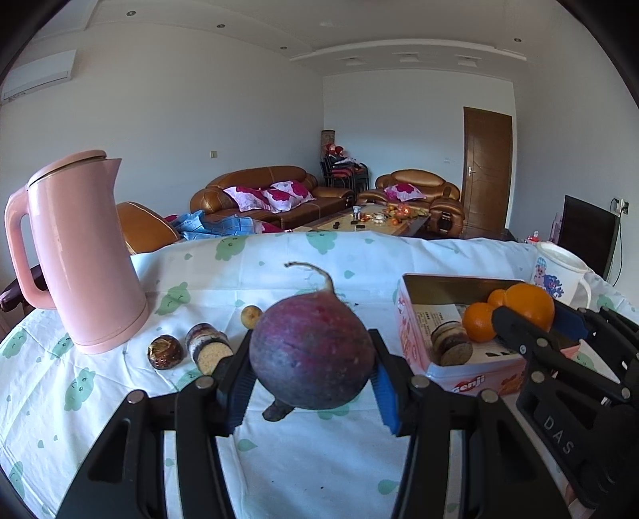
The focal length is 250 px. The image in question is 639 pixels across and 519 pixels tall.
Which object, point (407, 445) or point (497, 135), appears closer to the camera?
point (407, 445)

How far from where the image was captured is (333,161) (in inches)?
154.45

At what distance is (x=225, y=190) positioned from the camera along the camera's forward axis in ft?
7.828

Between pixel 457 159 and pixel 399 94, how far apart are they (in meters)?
1.535

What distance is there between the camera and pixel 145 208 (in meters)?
1.095

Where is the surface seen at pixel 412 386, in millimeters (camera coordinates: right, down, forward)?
(35, 40, 75)

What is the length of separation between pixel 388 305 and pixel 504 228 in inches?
176.77

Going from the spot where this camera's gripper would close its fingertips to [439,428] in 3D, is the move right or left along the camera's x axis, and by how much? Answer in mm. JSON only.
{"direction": "right", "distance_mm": 37}

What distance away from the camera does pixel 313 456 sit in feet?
0.437

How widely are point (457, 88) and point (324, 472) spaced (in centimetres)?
482.4

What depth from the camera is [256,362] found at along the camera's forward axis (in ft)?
0.275

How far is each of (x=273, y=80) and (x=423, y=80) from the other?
100.66 inches

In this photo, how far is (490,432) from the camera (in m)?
0.046

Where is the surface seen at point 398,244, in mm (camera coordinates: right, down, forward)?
(125, -42, 339)

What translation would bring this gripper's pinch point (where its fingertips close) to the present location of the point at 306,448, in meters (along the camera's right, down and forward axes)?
(-0.004, 0.088, 0.010)

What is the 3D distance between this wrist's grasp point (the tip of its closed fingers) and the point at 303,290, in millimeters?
192

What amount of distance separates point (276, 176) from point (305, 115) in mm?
1620

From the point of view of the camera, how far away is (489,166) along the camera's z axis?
3025mm

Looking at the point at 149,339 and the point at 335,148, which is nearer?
the point at 149,339

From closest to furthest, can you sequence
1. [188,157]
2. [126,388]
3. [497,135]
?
1. [126,388]
2. [188,157]
3. [497,135]

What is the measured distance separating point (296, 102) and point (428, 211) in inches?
109.22

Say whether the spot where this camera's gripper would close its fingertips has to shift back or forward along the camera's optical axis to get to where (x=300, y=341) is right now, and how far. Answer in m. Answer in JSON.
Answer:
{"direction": "back", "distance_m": 0.052}

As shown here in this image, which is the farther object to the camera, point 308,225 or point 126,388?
point 308,225

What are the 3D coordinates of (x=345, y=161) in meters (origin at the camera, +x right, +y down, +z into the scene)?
(0.564, -1.898, 3.847)

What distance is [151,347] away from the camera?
0.194 meters

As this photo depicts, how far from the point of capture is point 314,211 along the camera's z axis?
8.848ft

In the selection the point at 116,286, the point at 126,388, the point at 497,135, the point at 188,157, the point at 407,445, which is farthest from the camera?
the point at 497,135
